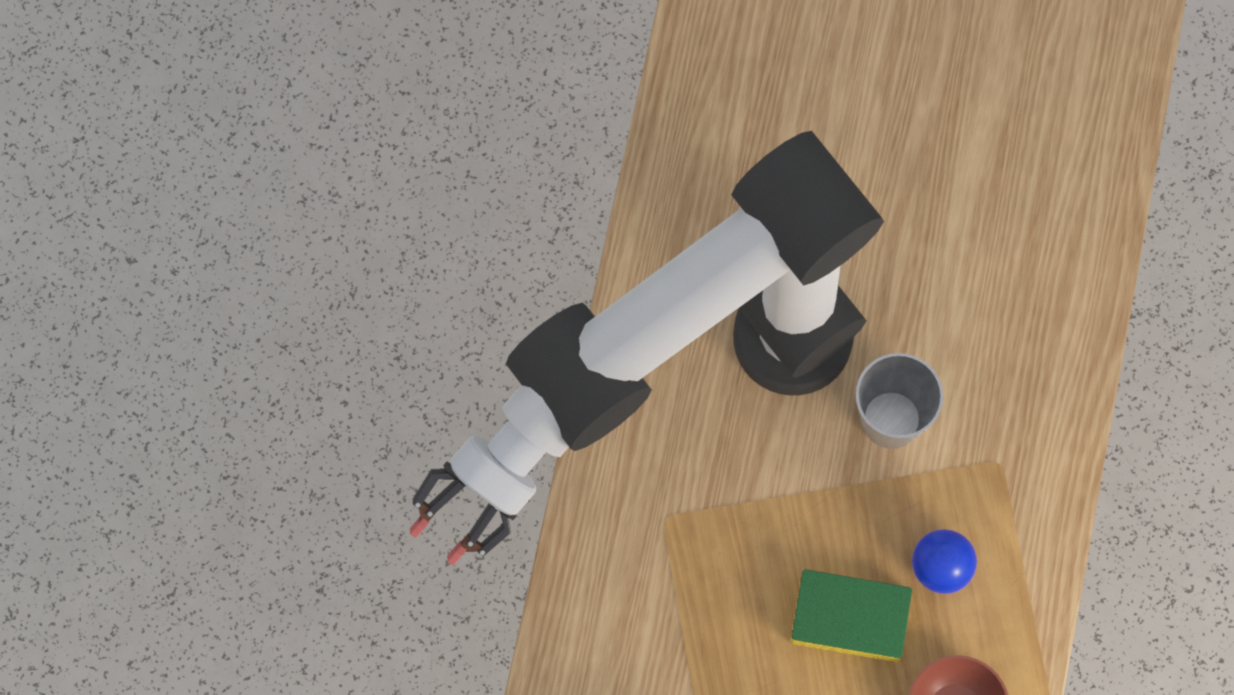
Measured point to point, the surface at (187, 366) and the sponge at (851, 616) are 4 feet apart.
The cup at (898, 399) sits 11 feet from the camera.
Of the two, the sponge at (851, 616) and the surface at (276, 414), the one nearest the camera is the sponge at (851, 616).
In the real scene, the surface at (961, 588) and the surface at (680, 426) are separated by 1 foot, point to point.
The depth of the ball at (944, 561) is 11 feet.
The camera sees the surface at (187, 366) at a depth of 13 feet.
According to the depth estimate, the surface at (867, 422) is 11 feet from the camera.
